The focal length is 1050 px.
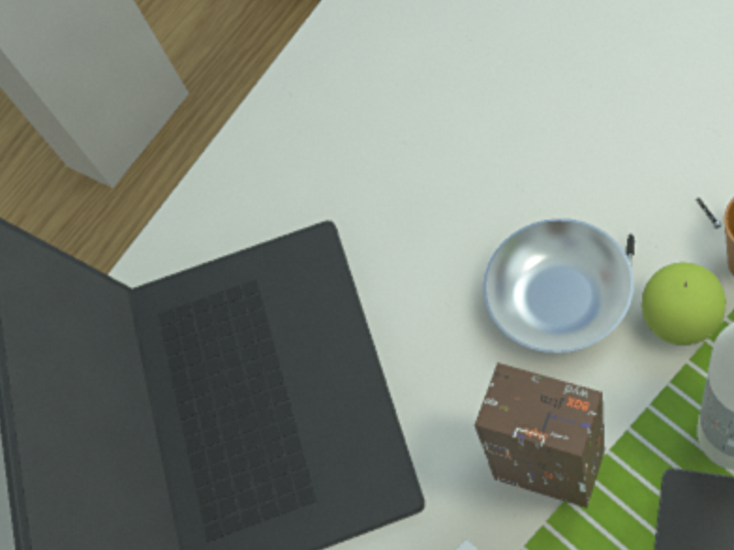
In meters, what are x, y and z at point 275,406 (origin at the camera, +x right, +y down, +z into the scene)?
(-0.092, 0.135, 1.093)

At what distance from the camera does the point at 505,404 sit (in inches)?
34.65

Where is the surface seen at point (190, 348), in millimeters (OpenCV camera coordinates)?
(-183, 78, 1145)

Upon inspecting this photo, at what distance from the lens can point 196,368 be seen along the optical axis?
1132 mm

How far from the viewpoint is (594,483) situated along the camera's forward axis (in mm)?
985

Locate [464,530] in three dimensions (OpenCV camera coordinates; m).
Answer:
(0.094, 0.246, 1.002)

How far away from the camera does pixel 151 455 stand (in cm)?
107.1

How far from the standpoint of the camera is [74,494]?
3.077ft

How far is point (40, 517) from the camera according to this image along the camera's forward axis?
887 mm

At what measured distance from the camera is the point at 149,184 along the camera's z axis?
240.5cm

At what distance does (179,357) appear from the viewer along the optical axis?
1.143 meters

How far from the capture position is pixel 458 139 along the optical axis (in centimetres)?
121.4
